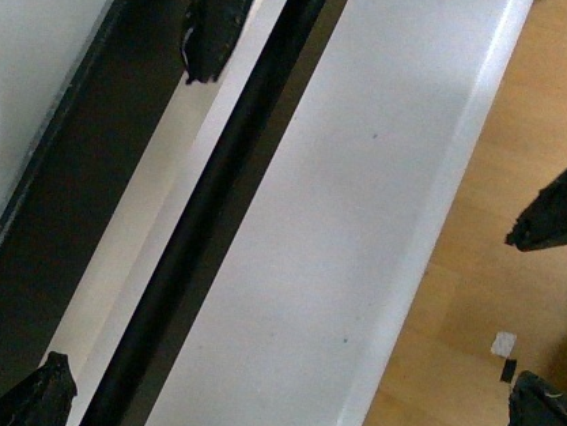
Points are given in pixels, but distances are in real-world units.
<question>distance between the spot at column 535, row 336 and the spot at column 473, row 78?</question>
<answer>0.733 m</answer>
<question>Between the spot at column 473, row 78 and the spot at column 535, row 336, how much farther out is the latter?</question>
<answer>0.613 m</answer>
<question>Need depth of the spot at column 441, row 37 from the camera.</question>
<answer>0.277 m</answer>
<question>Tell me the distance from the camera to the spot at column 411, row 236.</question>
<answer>0.254 m</answer>
